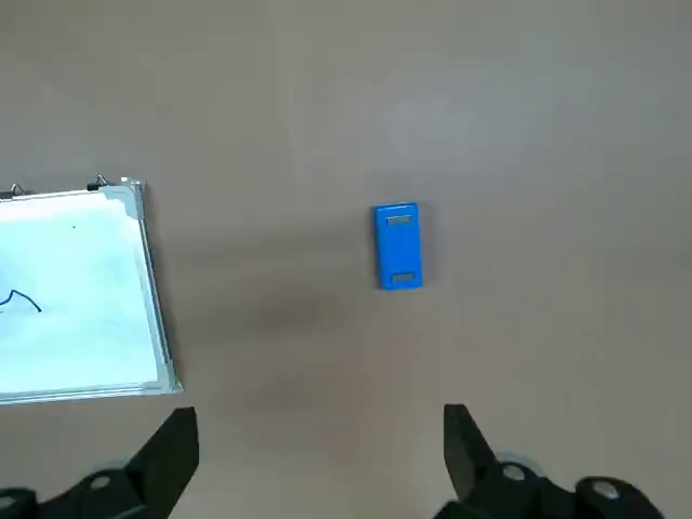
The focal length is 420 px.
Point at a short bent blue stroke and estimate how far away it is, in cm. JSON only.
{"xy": [13, 292], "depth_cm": 58.0}
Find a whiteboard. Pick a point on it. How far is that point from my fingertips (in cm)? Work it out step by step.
Where the fingertips would meet: at (324, 408), depth ≈ 15.6 cm
Whiteboard: at (82, 335), depth ≈ 59.0 cm
Ahead = object depth − fingertip depth = 59.0 − 15.6 = 43.4 cm
Right of the fingertips ≈ -36.8 cm
Down from the fingertips ≈ 5.1 cm
Distance = √(ahead² + right² + down²) = √(43.4² + (-36.8)² + 5.1²) = 57.1 cm
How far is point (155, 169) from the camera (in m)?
0.54
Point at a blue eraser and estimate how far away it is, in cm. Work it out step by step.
Pixel: (397, 227)
Opposite edges: (394, 203), (402, 289)
Apparent span = √((402 − 394)² + (289 − 203)²) = 86 px
Physical span ≈ 10.8 cm
Depth = focal length × physical span / apparent span = 420 × 10.8 / 86 = 52.7 cm
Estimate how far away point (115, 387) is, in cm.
60.5
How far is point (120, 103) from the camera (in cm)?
52.8
